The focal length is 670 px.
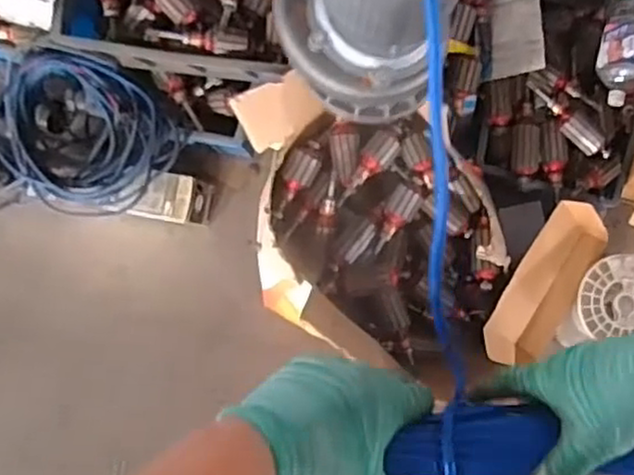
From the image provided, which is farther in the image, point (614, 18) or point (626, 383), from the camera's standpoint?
point (614, 18)

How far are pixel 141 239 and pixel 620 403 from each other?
51.53 inches

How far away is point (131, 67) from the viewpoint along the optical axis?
53.78 inches

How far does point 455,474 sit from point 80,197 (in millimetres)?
1098

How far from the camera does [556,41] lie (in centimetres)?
135.7

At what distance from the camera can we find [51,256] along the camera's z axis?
5.270ft

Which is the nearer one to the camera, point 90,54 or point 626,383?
point 626,383

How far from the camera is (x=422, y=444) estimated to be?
0.44 m

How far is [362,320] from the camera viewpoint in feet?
4.15

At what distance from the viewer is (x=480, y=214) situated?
1.26 m

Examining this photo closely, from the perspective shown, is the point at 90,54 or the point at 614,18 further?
the point at 90,54

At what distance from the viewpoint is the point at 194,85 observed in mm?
1402

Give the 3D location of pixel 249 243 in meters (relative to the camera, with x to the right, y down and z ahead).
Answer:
(-0.128, 0.016, 1.491)

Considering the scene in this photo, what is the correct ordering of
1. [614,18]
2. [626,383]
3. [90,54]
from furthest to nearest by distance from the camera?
1. [90,54]
2. [614,18]
3. [626,383]

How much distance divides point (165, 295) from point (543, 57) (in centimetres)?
95.0

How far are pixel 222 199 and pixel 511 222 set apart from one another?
61.7 centimetres

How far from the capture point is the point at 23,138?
1424 mm

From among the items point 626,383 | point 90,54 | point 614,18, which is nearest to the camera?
point 626,383

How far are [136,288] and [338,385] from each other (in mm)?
1230

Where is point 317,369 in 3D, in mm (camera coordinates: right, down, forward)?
(3, 89, 460)

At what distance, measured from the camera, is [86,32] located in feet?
4.25

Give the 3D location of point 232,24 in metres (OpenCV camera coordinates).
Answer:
(-0.126, -0.351, 1.205)

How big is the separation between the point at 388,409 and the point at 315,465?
57 mm
